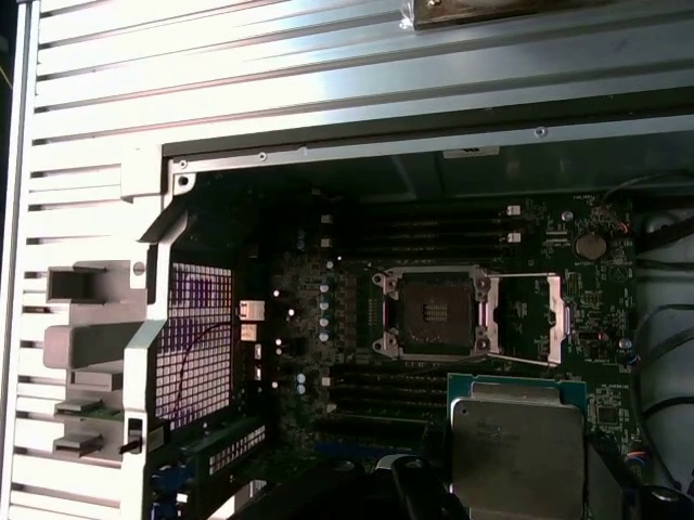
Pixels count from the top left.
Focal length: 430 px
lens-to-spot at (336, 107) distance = 355 millimeters
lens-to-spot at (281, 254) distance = 333 millimeters
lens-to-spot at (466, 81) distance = 346 millimeters
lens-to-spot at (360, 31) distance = 357 millimeters
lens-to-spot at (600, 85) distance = 329 millimeters
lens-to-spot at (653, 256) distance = 298 millimeters
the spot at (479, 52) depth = 345 millimeters
